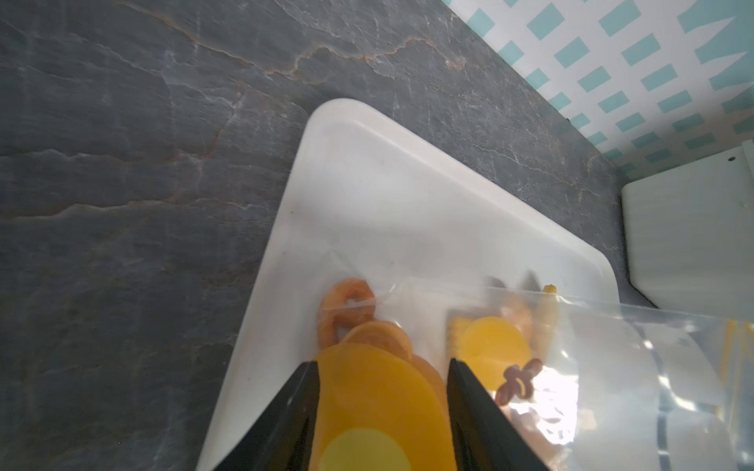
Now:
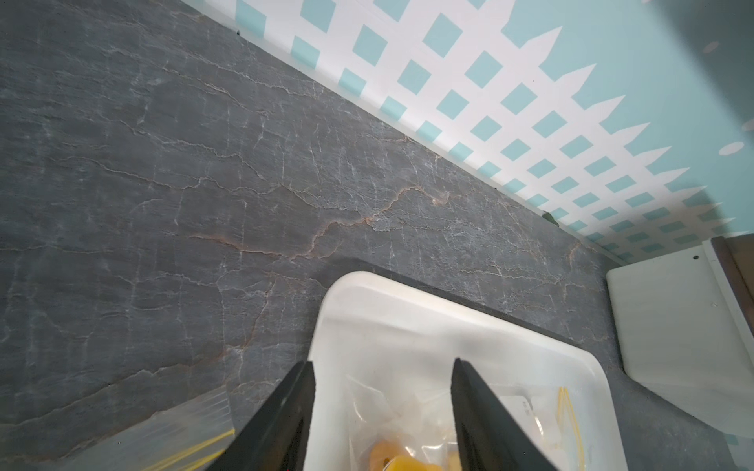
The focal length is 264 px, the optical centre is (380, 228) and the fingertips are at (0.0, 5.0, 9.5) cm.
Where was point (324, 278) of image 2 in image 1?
[310, 106]
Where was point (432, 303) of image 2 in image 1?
[444, 165]
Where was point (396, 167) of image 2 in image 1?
[404, 10]
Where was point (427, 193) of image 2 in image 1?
[440, 52]
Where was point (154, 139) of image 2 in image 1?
out of view
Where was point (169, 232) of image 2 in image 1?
out of view
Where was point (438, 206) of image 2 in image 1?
[452, 70]
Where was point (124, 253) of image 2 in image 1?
out of view
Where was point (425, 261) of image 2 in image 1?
[435, 124]
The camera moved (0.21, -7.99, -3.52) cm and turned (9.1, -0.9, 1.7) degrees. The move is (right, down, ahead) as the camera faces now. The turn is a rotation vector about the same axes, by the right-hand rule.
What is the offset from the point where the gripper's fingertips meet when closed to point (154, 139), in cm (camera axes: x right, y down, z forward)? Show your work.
Same point in image 1: out of view, so can't triangulate
Depth by eye ≈ 18.4 cm
Right of the camera ≈ -15.8 cm
Down from the camera ≈ -5.8 cm
Offset = (right, down, depth) - fingertips = (-15.8, -5.8, 18.4) - (0.0, 5.0, 9.5) = (-15.8, -10.8, 8.9) cm
Would the fingertips close on that exact spot? no
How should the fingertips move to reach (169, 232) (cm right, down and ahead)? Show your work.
Same point in image 1: out of view, so can't triangulate
Depth by eye ≈ 17.0 cm
Right of the camera = (x - centre x) * depth / focal length = (169 - 380) * 17.0 / 264 = -13.6 cm
Down from the camera = (y - centre y) * depth / focal length = (232 - 228) * 17.0 / 264 = 0.3 cm
Offset = (right, down, depth) - fingertips = (-13.6, 0.3, 17.0) - (0.0, 5.0, 9.5) = (-13.6, -4.7, 7.5) cm
Would the fingertips close on that exact spot? no
